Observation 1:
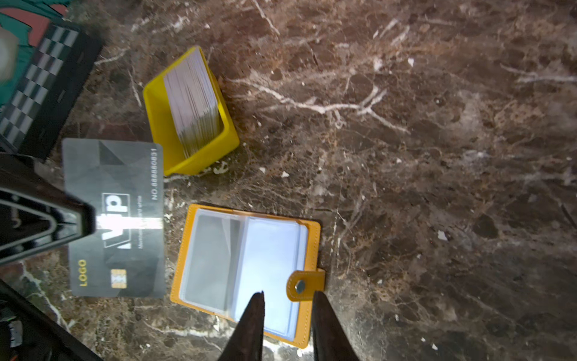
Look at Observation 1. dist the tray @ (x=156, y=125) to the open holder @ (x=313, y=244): 230 mm
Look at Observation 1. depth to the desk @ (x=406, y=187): 182 mm
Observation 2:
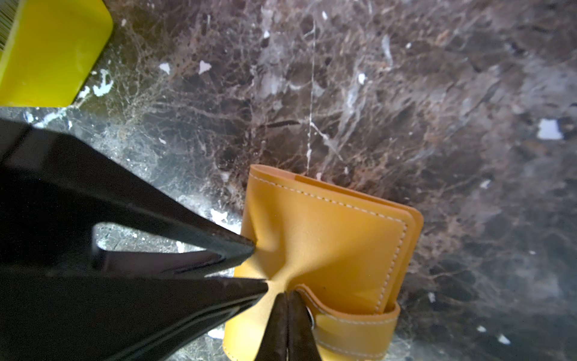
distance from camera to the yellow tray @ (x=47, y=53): 112 mm
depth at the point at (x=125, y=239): 155 mm
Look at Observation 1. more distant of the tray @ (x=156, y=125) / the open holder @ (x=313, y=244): the tray
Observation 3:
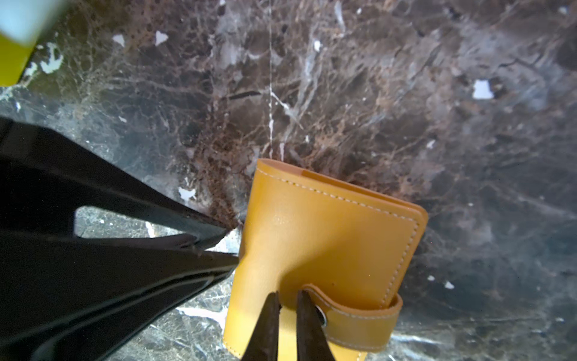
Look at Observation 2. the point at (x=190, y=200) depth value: 128 mm
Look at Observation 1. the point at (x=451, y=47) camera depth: 192 mm
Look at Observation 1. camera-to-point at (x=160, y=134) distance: 245 mm
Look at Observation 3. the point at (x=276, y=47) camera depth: 93 mm
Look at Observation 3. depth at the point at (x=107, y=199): 69 mm
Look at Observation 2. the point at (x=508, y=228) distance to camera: 78 mm
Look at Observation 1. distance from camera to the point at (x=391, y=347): 163 mm
